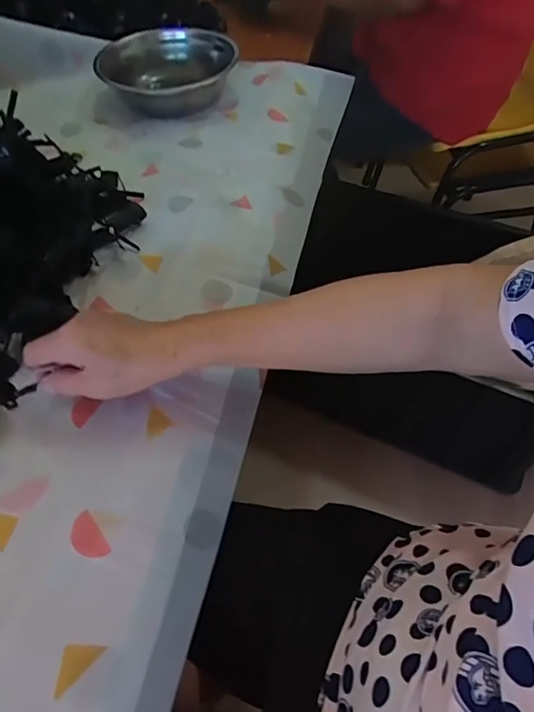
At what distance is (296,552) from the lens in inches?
19.85

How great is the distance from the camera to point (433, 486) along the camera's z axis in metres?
0.965

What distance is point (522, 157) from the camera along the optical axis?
1.004 meters

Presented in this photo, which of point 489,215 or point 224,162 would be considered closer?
point 224,162

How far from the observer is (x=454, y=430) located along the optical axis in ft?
2.999

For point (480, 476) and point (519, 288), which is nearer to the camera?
point (519, 288)

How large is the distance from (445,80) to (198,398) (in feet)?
3.112

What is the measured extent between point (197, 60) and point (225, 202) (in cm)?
31.3

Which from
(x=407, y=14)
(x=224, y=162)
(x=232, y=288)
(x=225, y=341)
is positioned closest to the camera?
(x=225, y=341)

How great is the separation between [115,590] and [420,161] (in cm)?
108.3

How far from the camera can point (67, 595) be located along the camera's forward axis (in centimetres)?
32.8

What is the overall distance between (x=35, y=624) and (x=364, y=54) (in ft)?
3.431

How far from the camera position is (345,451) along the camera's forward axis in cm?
99.1

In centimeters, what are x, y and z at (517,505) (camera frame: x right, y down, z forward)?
(47.9, 28.7, 92.8)

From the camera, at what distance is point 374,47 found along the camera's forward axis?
91.4cm

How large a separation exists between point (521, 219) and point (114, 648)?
1.177 m

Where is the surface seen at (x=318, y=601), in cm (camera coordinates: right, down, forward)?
(5.1, 24.5, 48.4)

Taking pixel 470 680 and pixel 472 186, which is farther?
pixel 472 186

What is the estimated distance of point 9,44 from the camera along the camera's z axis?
2.453ft

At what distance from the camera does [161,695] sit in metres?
0.305

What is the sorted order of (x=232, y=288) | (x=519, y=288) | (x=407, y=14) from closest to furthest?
(x=519, y=288) < (x=232, y=288) < (x=407, y=14)

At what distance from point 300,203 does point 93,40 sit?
0.455 meters

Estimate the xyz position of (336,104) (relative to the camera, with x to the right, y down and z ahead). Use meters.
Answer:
(0.107, -0.386, 0.744)
